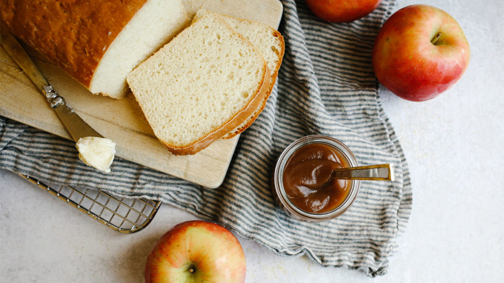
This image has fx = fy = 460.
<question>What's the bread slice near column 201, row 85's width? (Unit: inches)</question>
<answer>4.1</answer>
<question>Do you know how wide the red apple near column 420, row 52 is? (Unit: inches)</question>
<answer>3.1</answer>
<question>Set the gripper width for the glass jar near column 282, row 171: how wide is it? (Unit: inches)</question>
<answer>2.7</answer>
